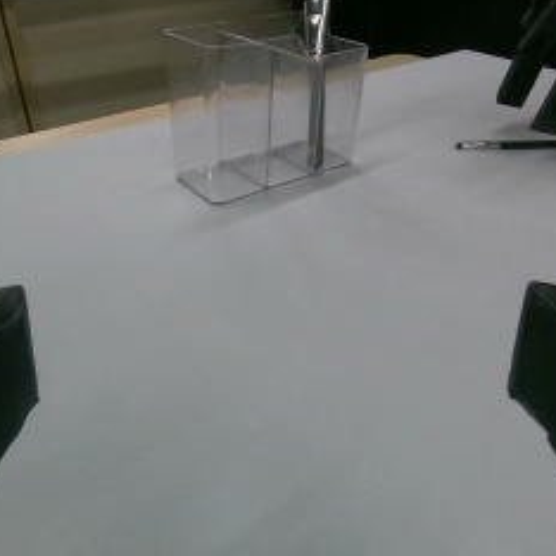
Estimate the holder's real width, not how big it looks in the image. Report lengths in cm. Round it.
Answer:
13 cm
Which one is less deep in the scene, the holder or the brush?
Answer:
The holder sits closer.
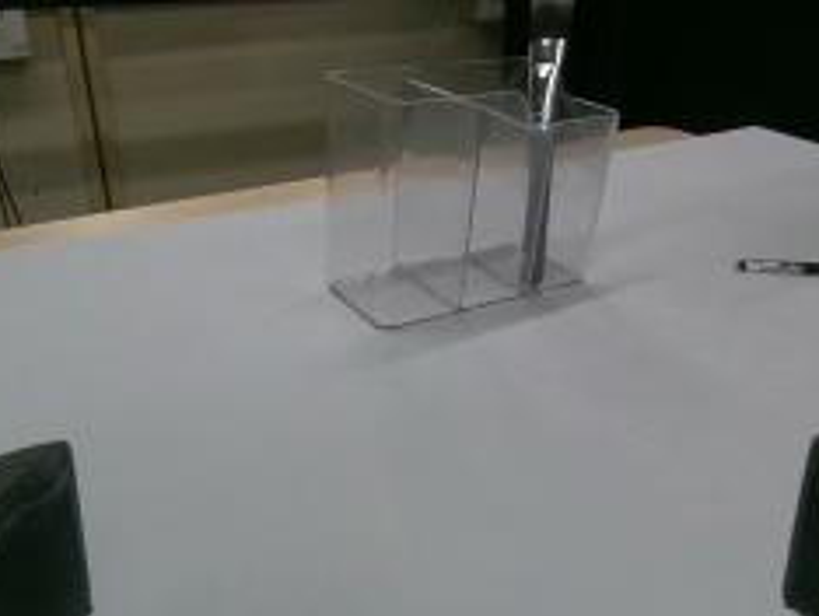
Estimate the box's real width, not how big it looks in the image. Report lengths in cm. Round it.
Answer:
13 cm
